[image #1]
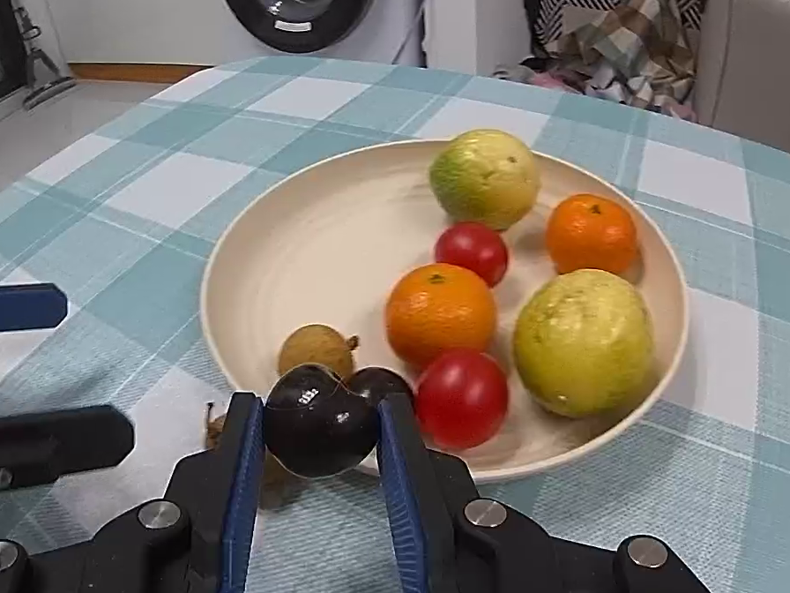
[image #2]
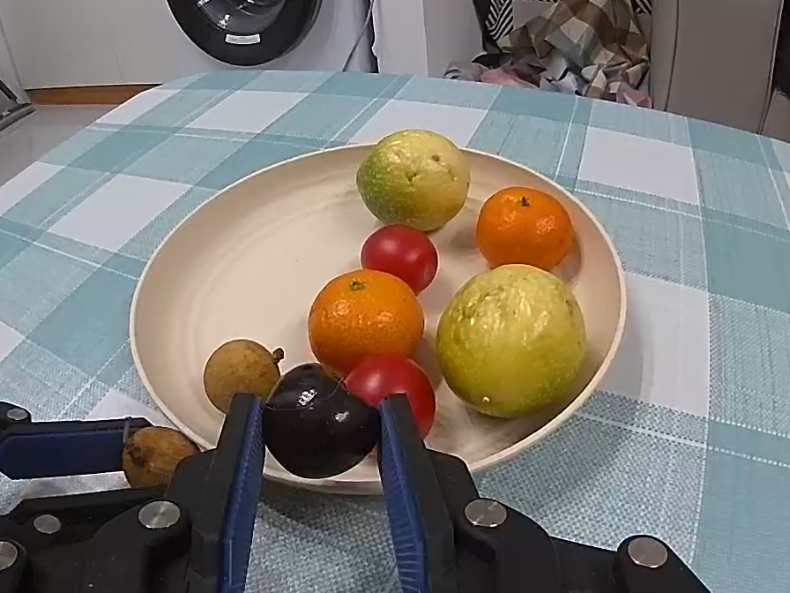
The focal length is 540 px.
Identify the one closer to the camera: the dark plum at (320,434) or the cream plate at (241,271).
The dark plum.
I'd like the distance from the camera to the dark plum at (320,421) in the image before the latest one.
11.3 cm.
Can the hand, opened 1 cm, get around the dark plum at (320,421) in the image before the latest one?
No.
